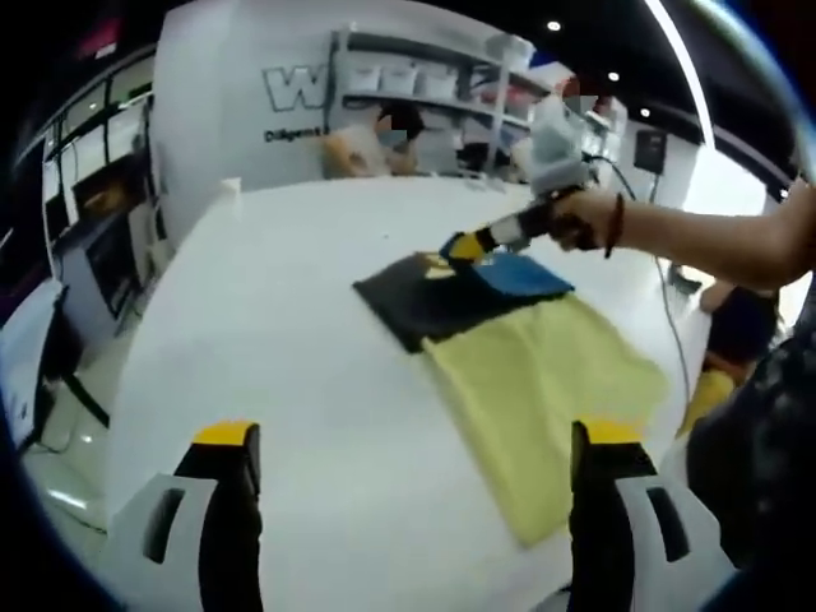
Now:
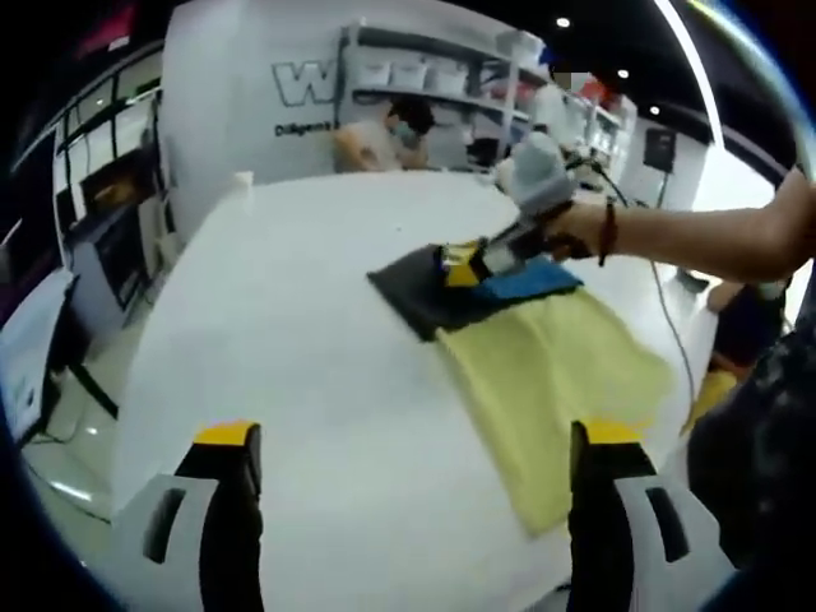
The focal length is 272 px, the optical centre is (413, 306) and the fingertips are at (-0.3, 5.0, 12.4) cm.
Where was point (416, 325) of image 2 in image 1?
[402, 336]
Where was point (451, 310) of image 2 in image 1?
[438, 319]
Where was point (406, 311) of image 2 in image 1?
[392, 322]
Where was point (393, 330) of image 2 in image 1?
[379, 341]
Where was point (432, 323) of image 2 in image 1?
[419, 333]
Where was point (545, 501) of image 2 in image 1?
[535, 511]
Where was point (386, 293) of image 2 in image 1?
[373, 303]
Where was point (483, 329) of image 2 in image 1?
[470, 339]
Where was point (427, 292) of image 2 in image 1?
[414, 301]
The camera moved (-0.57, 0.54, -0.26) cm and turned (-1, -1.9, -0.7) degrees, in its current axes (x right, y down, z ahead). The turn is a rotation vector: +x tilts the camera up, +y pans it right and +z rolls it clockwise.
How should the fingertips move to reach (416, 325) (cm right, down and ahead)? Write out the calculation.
Match in image 1: (402, 336)
Lens distortion: small
Corrected for the turn = (402, 336) rotated by (1, 1.9, 0.7) degrees = (411, 331)
Shift in y = 331 − 325 = 6 px, too small to triangulate
Estimated depth ≈ 32.1 cm
Right of the camera = (x − centre x) × depth / focal length = (416 − 413) × 32.1 / 272 = 0.4 cm
Down from the camera = (y − centre y) × depth / focal length = (325 − 306) × 32.1 / 272 = 2.2 cm
Offset = (right, down, depth) − fingertips = (0.4, 2.2, 32.1) − (-0.3, 5.0, 12.4) = (0.7, -2.8, 19.7) cm
Between the fingers? no
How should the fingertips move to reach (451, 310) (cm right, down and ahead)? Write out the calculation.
Match in image 1: (438, 319)
Lens distortion: small
Corrected for the turn = (438, 319) rotated by (1, 1.9, 0.7) degrees = (447, 315)
Shift in y = 315 − 310 = 5 px, too small to triangulate
Estimated depth ≈ 34.6 cm
Right of the camera = (x − centre x) × depth / focal length = (451 − 413) × 34.6 / 272 = 4.8 cm
Down from the camera = (y − centre y) × depth / focal length = (310 − 306) × 34.6 / 272 = 0.5 cm
Offset = (right, down, depth) − fingertips = (4.8, 0.5, 34.6) − (-0.3, 5.0, 12.4) = (5.1, -4.5, 22.2) cm
Between the fingers? no
